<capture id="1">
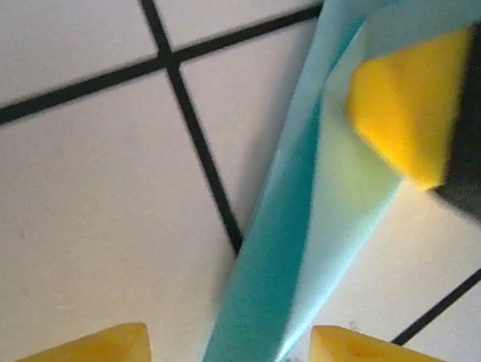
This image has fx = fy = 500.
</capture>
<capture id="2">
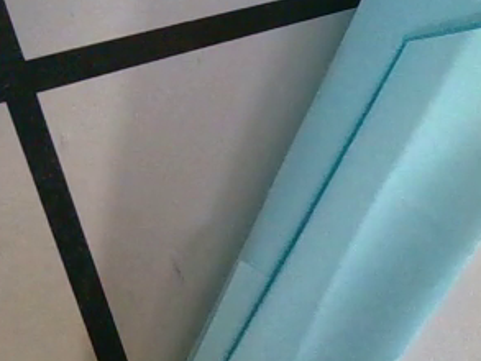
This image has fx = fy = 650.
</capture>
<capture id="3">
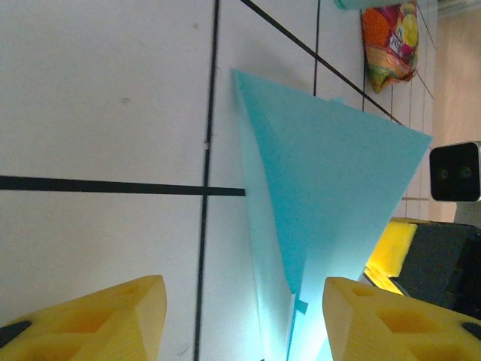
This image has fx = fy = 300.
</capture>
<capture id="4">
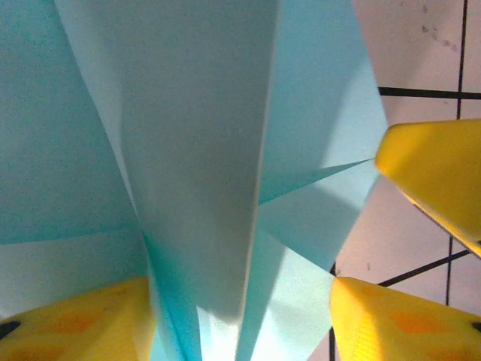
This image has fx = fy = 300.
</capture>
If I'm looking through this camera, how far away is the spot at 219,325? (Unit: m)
0.095 m
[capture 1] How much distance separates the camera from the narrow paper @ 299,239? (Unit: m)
0.135 m
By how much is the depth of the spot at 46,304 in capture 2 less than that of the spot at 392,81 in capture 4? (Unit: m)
0.066 m
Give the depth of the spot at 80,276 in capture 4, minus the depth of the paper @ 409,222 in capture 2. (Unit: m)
-0.026 m
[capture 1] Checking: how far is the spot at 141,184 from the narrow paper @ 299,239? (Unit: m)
0.047 m
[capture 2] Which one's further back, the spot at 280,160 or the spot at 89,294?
the spot at 280,160
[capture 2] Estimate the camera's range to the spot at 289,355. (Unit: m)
0.098 m
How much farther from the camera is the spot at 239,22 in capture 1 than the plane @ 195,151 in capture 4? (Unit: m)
0.034 m
